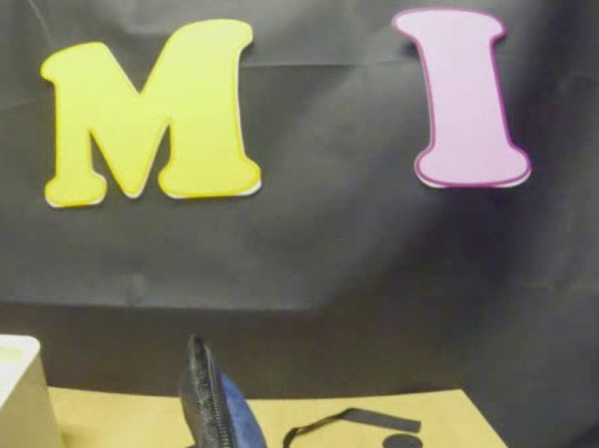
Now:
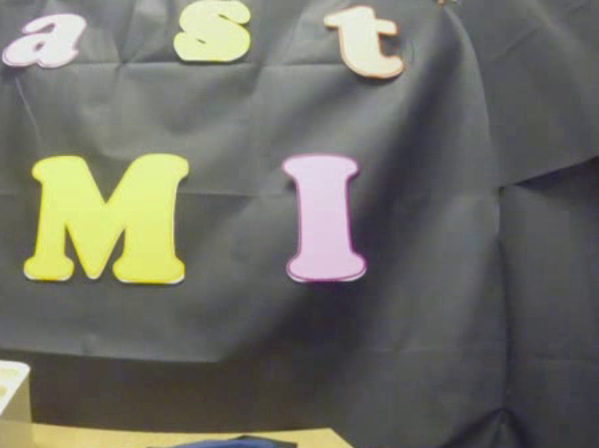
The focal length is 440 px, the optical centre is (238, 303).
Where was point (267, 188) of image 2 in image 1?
[374, 54]
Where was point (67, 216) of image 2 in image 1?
[90, 118]
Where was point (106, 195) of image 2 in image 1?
[139, 83]
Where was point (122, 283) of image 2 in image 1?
[173, 200]
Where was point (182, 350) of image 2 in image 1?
[266, 291]
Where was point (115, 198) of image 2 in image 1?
[152, 84]
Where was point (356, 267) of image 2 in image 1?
[517, 167]
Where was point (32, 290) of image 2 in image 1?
[59, 221]
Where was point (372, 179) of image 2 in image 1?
[523, 48]
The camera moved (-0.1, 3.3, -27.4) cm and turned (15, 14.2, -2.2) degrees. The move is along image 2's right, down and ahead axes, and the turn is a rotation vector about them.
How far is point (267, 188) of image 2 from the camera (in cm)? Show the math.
In image 1: (374, 54)
Lens distortion: too large to triangulate
Estimated depth ≈ 88.3 cm
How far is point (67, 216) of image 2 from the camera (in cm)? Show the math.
In image 1: (90, 118)
Lens distortion: too large to triangulate
Estimated depth ≈ 86.7 cm
